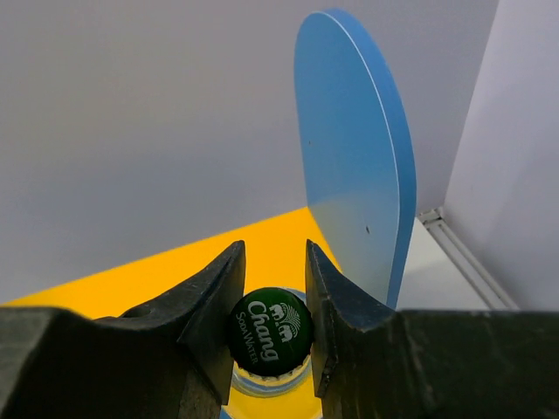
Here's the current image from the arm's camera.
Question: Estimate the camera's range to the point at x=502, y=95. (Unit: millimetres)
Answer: 548 mm

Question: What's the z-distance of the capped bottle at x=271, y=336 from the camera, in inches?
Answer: 4.0 in

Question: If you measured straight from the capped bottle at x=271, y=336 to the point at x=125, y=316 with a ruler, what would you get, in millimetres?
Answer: 45 mm

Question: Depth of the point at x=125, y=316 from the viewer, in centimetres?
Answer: 7.2 cm

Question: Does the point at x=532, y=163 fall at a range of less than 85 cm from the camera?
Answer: yes

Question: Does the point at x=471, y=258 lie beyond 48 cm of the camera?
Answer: yes

